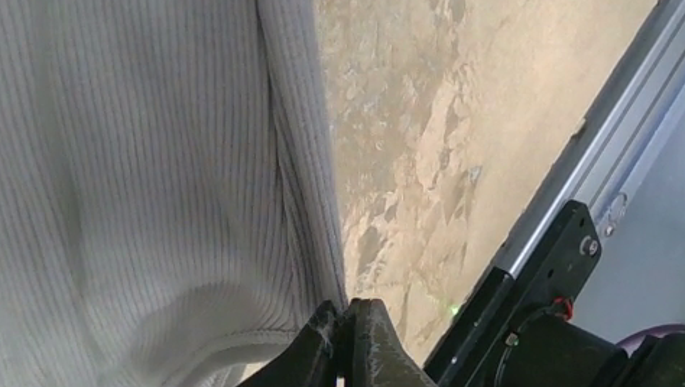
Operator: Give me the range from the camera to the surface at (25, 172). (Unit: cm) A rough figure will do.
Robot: 17
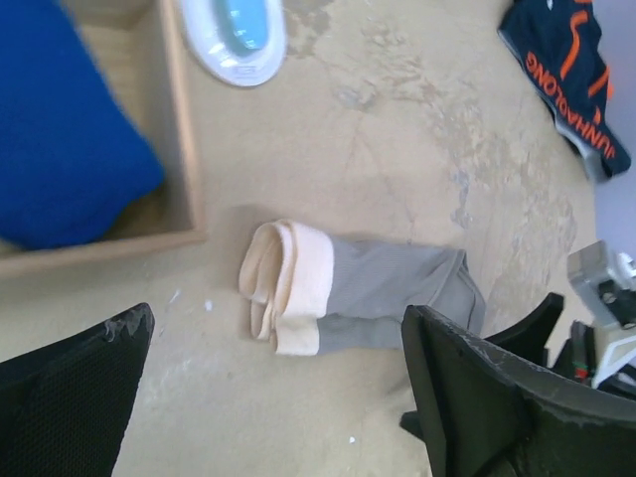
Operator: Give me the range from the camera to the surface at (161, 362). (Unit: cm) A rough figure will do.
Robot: 23
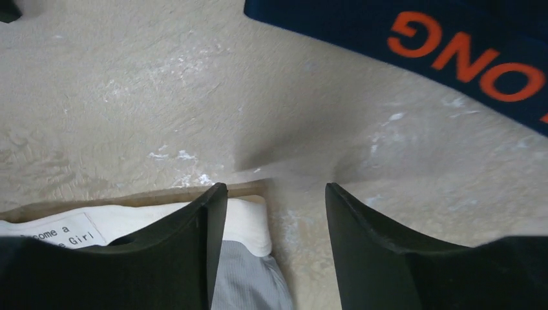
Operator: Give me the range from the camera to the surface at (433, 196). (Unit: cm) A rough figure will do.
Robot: 15
